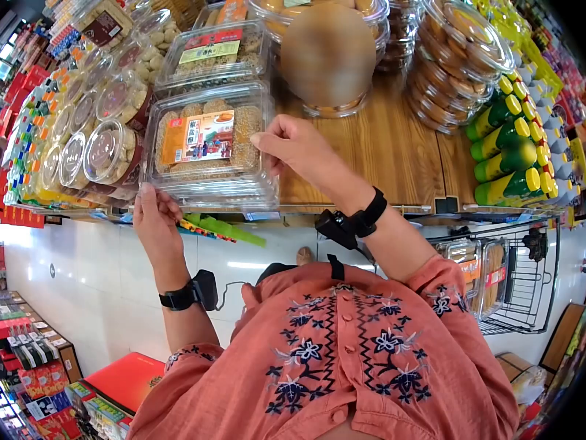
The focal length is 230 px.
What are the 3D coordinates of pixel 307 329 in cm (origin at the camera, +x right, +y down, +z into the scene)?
(1.8, 11.8, 22.3)

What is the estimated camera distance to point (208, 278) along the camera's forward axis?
1.115 ft

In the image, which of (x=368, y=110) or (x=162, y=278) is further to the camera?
(x=368, y=110)

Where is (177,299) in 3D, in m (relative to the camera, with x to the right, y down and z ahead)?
(-0.184, 0.131, 0.316)

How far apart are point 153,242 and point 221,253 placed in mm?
1169

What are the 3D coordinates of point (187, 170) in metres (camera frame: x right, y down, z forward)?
(-0.159, -0.075, 0.310)

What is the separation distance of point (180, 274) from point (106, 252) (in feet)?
5.67

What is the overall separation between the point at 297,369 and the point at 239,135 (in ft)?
0.98

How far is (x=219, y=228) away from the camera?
0.77 meters

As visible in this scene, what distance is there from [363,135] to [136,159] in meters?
0.54

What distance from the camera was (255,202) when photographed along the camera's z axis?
0.53 metres

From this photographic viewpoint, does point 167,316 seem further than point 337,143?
No

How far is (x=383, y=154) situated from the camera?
550 millimetres

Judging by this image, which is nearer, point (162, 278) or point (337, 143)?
point (162, 278)

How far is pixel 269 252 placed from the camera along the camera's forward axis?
52.96 inches

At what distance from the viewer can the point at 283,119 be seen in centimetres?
29.0

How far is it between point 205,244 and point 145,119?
1.17 m

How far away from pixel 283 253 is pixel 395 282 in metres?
1.10

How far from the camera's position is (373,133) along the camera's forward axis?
1.827 feet

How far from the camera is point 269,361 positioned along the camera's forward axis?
0.19m

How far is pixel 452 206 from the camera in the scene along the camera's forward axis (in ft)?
1.76
